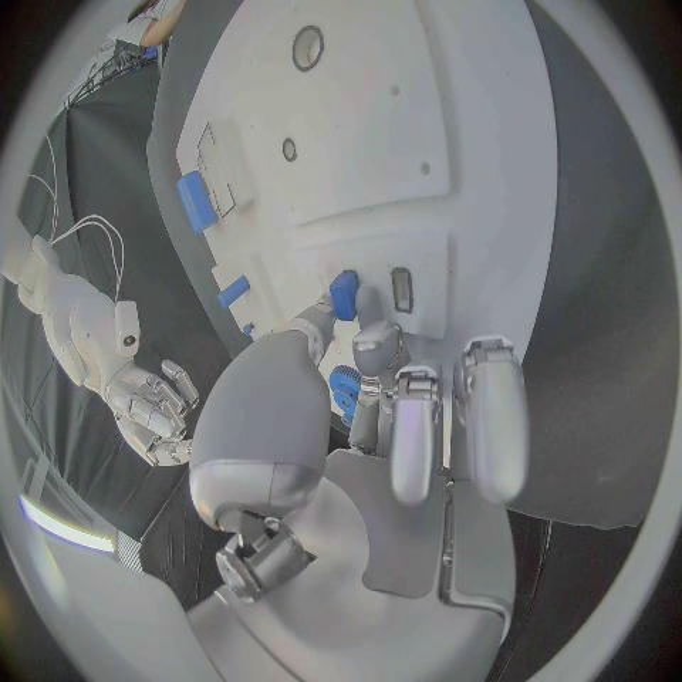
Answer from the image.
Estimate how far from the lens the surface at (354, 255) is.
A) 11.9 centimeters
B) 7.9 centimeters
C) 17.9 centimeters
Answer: A) 11.9 centimeters
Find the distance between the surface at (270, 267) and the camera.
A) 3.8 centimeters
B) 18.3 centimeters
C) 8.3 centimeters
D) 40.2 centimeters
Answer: B) 18.3 centimeters
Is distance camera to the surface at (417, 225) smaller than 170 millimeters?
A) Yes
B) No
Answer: A) Yes
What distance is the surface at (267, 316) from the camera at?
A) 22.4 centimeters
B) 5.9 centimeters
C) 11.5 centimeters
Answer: A) 22.4 centimeters
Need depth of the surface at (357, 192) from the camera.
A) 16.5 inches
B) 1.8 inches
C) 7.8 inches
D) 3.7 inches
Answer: D) 3.7 inches
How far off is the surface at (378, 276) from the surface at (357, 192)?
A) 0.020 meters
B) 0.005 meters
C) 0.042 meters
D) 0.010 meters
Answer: C) 0.042 meters
